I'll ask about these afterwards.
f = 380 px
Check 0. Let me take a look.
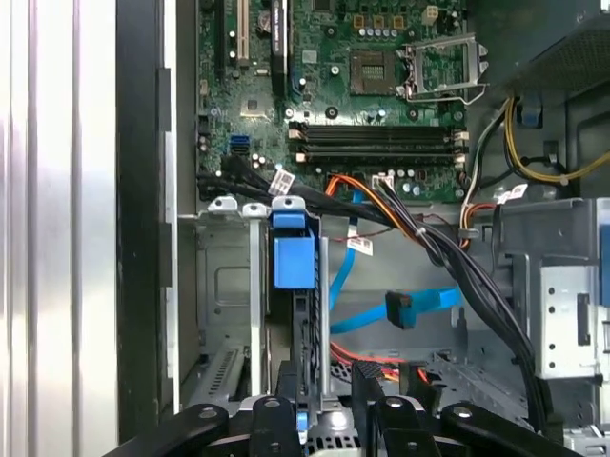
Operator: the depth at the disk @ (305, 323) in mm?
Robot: 208mm
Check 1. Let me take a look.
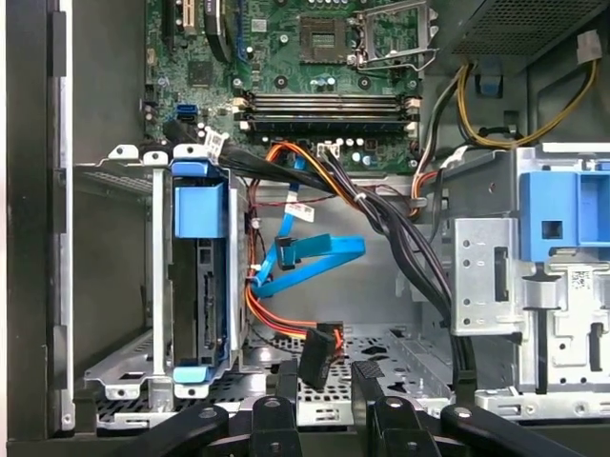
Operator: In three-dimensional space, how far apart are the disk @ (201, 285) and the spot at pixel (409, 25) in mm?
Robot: 300mm
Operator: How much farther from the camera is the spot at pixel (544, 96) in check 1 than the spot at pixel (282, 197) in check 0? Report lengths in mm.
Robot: 135mm
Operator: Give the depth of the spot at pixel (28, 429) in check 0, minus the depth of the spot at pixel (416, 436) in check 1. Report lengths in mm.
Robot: 252mm
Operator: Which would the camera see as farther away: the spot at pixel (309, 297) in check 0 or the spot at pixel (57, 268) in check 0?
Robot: the spot at pixel (57, 268) in check 0
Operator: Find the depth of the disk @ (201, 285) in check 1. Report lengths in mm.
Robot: 200mm
